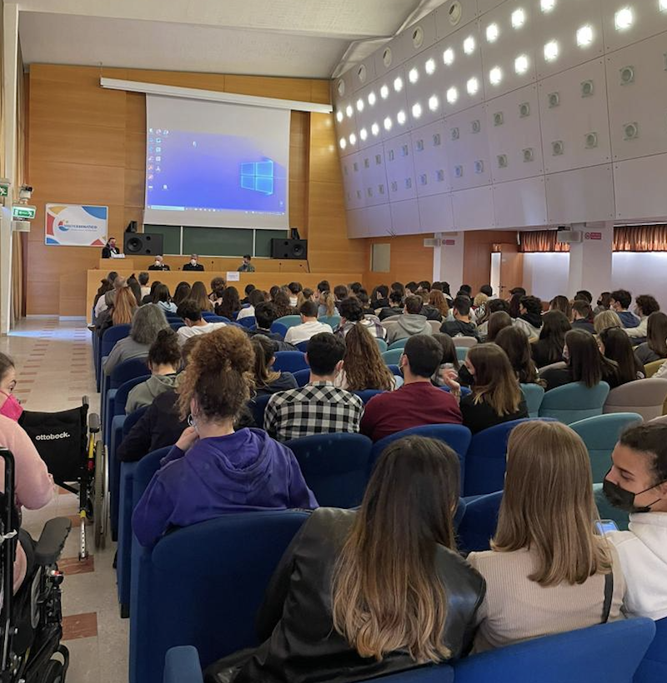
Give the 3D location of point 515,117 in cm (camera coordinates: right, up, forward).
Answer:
(309, 381, 1181)

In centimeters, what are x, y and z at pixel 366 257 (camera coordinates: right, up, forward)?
(96, 243, 2027)

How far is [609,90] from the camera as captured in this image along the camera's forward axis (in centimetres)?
977

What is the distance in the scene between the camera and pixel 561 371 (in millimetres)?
4703

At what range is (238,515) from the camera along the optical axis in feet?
6.68

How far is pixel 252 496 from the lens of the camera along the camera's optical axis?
222 centimetres

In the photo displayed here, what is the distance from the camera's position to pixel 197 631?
2.15 metres

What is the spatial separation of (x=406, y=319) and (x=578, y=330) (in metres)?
2.67

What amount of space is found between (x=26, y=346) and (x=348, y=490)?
10316 millimetres

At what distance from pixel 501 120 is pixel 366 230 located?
7082 millimetres

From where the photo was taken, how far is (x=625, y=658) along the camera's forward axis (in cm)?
150

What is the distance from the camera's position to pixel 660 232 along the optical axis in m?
14.1

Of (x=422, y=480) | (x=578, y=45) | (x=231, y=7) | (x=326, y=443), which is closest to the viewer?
(x=422, y=480)

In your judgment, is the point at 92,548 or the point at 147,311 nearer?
the point at 92,548

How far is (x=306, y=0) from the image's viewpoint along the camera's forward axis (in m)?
13.2

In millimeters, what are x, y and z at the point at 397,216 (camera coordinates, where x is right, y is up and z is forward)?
(1555, 3038, 17000)

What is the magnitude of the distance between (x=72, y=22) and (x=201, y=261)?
609 cm

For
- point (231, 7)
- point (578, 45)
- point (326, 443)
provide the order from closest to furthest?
point (326, 443)
point (578, 45)
point (231, 7)

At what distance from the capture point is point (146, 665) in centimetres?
221

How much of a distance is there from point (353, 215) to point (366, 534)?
721 inches

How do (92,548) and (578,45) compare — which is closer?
(92,548)

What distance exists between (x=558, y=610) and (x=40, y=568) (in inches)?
62.9
